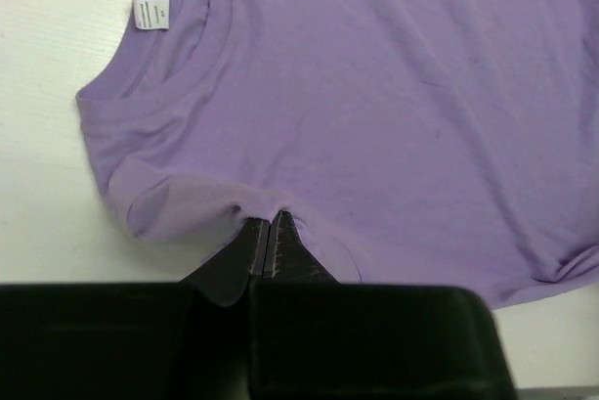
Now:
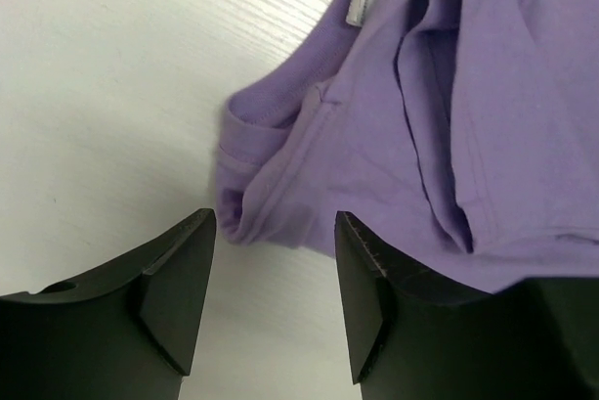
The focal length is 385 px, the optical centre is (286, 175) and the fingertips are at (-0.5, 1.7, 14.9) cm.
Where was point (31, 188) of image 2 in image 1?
out of view
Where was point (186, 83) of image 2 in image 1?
[45, 91]
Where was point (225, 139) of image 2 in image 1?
[85, 116]
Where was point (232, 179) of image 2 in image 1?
[100, 142]
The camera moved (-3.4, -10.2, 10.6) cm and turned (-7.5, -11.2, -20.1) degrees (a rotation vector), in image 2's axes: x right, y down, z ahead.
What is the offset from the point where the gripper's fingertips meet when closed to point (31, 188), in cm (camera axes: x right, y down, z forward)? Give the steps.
Match in image 1: out of view, so can't triangulate
Depth by eye ≈ 19.3 cm
Right of the camera ≈ -13.0 cm
Down from the camera ≈ 0.6 cm
From the fingertips = (right, down, depth) - fingertips = (-13.0, 0.6, 19.3) - (-0.5, 1.7, 14.9) = (-12.5, -1.1, 4.4) cm
Between the fingers? no
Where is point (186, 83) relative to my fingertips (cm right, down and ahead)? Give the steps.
Match in image 1: (45, 91)
Lens distortion: small
Corrected for the turn = (45, 91) rotated by (7.5, 11.2, 20.1) degrees = (178, -16)
Parallax in y = -16 - 83 = -99 px
Pixels from centre = -16 - 175 = -191 px
Depth = (focal length * move down - pixels from centre * move ahead) / parallax = (385 * (-10.2) - (-191) * 10.6) / (-99) = (-3927 - (-2024.6)) / (-99) = -1902.4 / (-99) = 19.2 cm
Right of the camera = (x - centre x) * depth / focal length = (186 - 286) * 19.2 / 385 = -5.0 cm
Down from the camera = (y - centre y) * depth / focal length = (83 - 175) * 19.2 / 385 = -4.6 cm
From the fingertips = (right, down, depth) - fingertips = (-5.0, -4.6, 19.2) - (-0.5, 1.7, 14.9) = (-4.5, -6.3, 4.3) cm
Between the fingers? no
